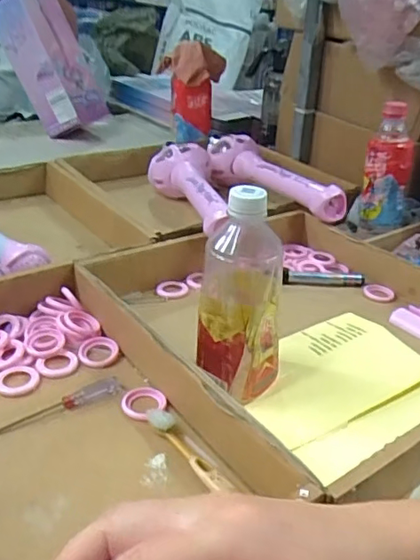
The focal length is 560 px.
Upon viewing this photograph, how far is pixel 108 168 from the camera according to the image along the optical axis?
3.171 ft

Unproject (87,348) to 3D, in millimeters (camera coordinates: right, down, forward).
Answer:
(-117, 65, 544)

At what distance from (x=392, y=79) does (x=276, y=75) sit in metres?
0.330

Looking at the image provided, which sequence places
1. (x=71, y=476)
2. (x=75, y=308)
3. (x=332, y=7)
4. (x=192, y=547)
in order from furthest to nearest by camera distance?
(x=332, y=7), (x=75, y=308), (x=71, y=476), (x=192, y=547)

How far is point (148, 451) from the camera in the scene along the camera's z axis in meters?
0.439

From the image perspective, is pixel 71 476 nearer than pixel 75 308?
Yes

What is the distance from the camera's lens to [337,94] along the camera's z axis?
34.63 inches

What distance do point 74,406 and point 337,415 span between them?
223mm

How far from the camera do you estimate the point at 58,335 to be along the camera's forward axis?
54.5 centimetres

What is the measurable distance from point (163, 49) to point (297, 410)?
1.668 meters

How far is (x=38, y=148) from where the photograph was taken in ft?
3.843

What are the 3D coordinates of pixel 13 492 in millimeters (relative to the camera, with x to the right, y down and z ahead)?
(-136, 148, 400)

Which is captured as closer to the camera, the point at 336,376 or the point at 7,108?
the point at 336,376

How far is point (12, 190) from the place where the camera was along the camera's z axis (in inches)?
34.24

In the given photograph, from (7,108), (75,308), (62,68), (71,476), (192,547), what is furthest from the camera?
(7,108)

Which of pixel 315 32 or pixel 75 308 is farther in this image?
pixel 315 32

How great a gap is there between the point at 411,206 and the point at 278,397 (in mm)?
457

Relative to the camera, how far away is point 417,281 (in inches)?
25.79

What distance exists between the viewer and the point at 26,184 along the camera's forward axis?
87.3 centimetres

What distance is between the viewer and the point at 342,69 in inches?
33.44

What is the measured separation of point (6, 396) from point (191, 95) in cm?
70.6

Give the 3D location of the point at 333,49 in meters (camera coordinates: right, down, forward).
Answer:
(0.196, -0.366, 0.871)

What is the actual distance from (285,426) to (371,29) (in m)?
0.562
